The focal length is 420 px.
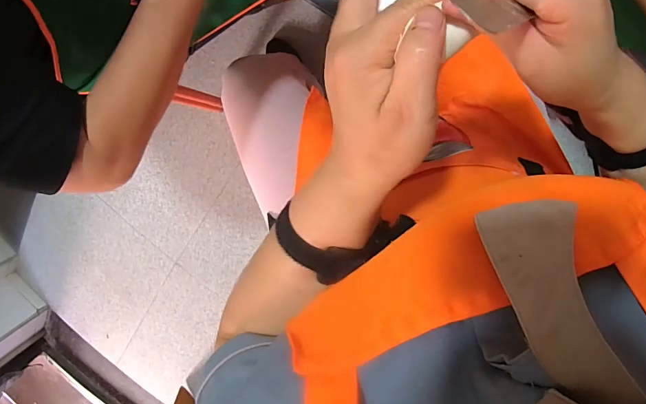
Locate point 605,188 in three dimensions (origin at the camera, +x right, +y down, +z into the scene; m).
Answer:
(0.181, -0.006, 0.228)

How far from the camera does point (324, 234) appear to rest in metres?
0.284

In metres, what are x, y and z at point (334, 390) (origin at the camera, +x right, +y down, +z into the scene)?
(0.006, 0.099, 0.207)

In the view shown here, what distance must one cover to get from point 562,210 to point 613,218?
0.034 meters

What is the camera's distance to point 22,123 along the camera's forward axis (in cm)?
28.6

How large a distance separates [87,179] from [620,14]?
0.709 m

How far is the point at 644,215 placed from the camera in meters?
0.191

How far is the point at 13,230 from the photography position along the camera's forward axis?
130.2 cm

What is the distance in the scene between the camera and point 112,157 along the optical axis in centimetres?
37.2

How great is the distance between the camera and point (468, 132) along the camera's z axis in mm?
490

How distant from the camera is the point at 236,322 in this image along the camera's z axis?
0.332 metres

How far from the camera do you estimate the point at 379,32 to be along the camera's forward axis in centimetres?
20.8

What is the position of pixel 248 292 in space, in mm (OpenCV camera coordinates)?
(-59, 73, 329)

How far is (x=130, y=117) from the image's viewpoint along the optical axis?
1.196ft
